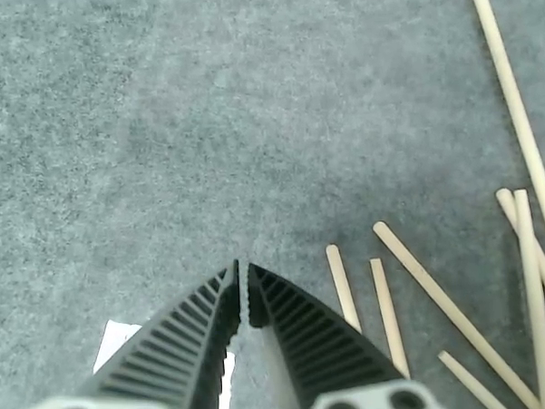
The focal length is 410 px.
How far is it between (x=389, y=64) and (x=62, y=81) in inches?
6.43

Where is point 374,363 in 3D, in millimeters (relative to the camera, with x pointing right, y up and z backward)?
(21, -33, -85)

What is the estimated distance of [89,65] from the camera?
20.8 centimetres

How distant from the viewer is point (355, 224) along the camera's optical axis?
191mm

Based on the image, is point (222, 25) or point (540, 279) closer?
point (540, 279)

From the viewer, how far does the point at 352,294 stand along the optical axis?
188 mm

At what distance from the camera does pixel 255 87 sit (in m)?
0.201

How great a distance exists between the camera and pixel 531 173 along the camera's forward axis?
7.31 inches

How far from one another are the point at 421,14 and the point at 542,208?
4.22 inches

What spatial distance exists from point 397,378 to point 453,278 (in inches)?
4.73

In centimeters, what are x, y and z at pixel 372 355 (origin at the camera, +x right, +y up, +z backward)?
(2.1, -3.2, -8.7)

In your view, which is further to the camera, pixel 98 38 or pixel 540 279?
pixel 98 38

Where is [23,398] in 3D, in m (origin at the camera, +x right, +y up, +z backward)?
(-0.117, -0.091, -0.192)

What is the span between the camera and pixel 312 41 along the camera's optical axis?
20.2 centimetres

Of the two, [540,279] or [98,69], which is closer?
[540,279]

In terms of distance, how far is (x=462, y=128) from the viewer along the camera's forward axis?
0.193 meters

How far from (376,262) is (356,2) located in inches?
5.00

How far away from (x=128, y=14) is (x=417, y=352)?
0.707 ft

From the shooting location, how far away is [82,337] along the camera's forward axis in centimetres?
19.3

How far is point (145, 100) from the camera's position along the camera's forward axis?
0.204 meters

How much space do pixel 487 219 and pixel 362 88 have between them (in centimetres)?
8.4
